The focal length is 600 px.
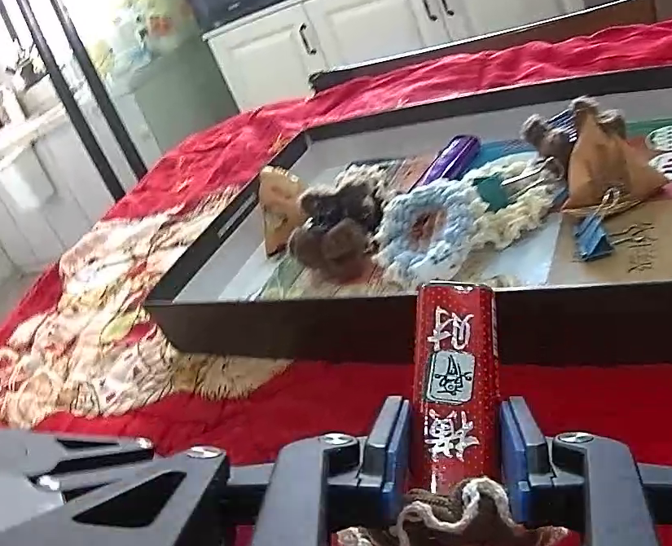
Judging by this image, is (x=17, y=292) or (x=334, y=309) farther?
(x=17, y=292)

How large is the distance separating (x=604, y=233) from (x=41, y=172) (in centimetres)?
299.1

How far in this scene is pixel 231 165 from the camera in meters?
0.612

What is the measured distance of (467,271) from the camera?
0.301 m

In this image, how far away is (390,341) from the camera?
0.881ft

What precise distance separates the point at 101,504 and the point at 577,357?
0.195 metres

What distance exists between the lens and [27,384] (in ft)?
1.427

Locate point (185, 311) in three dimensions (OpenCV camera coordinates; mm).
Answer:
(-84, 21, 331)

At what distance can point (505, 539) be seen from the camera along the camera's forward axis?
0.356ft

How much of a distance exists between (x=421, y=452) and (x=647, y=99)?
313 mm

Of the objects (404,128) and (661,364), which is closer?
(661,364)

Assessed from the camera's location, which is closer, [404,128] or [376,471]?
[376,471]

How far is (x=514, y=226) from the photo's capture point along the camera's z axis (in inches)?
11.59

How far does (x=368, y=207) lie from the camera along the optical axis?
35.0cm

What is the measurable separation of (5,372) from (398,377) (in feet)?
1.241

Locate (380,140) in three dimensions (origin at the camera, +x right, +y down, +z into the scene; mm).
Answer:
(33, -101, 455)

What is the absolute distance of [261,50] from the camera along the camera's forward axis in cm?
204.9
